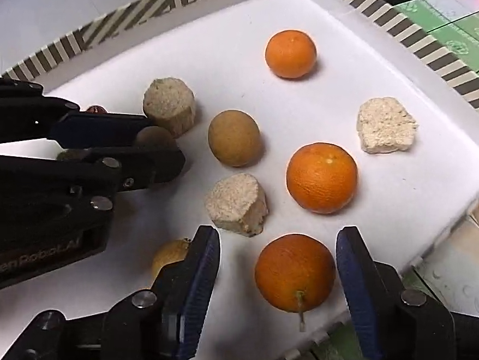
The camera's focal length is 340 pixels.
[request] how far away is the orange at (x=322, y=172) from the camera in this shot
Answer in a sentence.
[reply] The orange at (x=322, y=172) is at a depth of 5.5 inches.
[request] how far away is the tray from the camera in this shot
Answer in a sentence.
[reply] The tray is at a depth of 9.2 inches.
[request] Would you say the orange at (x=322, y=172) is wider than 2 inches? Yes or no?
[reply] no
[request] how far between the tray at (x=204, y=32) and the orange at (x=322, y=172)
Answer in a sentence.
[reply] The vector from the tray at (x=204, y=32) to the orange at (x=322, y=172) has a length of 5.9 inches.
